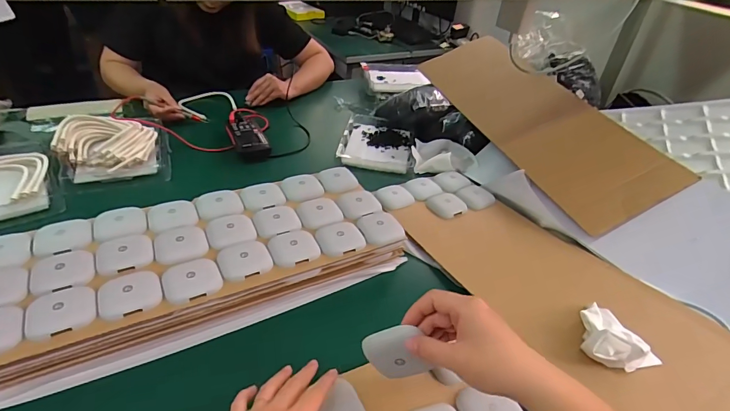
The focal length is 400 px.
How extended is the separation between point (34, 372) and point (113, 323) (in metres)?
0.09

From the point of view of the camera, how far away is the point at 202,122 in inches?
37.15

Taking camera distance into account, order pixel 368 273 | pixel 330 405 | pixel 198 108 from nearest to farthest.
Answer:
pixel 330 405
pixel 368 273
pixel 198 108

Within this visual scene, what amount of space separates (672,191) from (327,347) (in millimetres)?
639

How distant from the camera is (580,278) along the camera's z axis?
1.942ft

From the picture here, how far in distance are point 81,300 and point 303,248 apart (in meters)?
0.27

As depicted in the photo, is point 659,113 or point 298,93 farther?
point 298,93

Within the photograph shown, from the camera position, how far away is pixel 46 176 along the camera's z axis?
0.71 meters

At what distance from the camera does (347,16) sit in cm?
187.4

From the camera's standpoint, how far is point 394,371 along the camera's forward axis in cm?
39.9

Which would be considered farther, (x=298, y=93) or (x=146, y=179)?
(x=298, y=93)

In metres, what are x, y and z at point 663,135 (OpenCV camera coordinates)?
(0.587, -0.137, 0.794)

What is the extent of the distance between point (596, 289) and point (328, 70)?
37.84 inches

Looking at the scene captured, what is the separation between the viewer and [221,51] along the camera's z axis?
1.12m

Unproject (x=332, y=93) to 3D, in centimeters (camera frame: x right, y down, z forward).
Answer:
(-9.8, -33.1, 119.7)

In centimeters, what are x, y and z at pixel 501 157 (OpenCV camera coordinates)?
(28.9, -10.2, 85.4)

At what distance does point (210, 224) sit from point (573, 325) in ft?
1.70

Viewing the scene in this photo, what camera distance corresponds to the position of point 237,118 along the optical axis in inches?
35.98

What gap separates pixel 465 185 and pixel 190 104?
2.311ft

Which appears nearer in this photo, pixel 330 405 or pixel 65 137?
pixel 330 405

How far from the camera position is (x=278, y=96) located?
3.436 ft

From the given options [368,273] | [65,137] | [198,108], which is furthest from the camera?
[198,108]

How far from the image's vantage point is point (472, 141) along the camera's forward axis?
0.93 m
